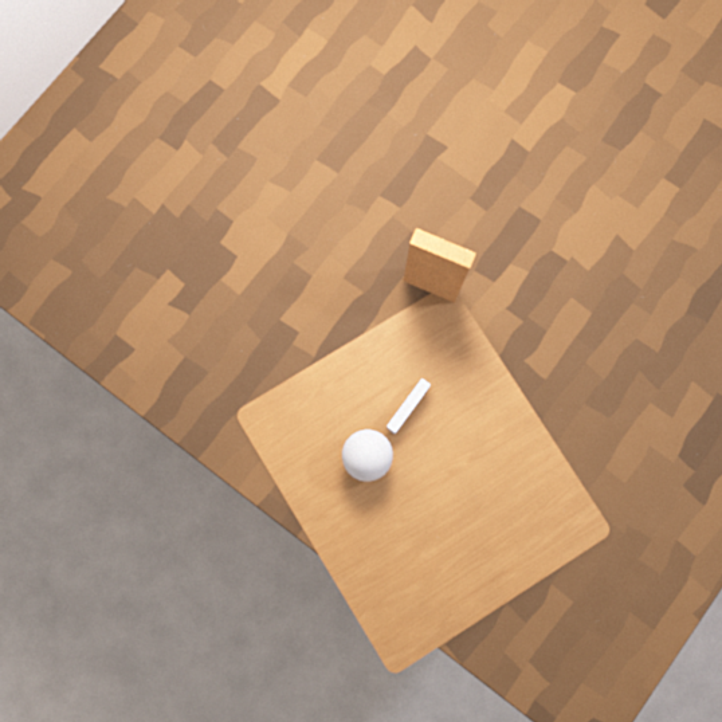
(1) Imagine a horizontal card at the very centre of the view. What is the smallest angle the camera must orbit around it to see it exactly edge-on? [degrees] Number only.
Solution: 80
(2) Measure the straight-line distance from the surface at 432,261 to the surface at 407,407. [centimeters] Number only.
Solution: 20.4
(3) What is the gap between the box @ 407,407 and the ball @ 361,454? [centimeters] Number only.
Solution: 1.4
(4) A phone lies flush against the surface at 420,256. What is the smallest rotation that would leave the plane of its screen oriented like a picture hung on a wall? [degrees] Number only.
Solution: 0
